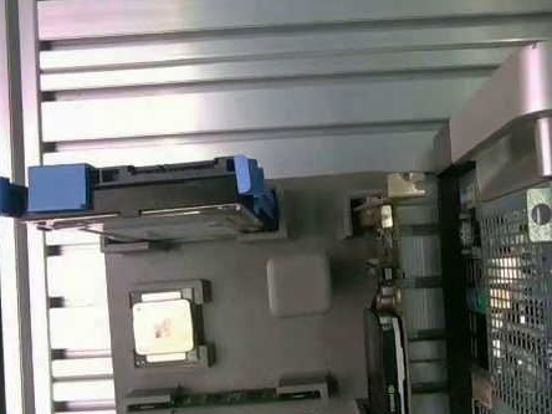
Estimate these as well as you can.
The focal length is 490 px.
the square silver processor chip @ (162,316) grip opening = 4.3 cm.
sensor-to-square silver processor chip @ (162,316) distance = 35.1 cm.
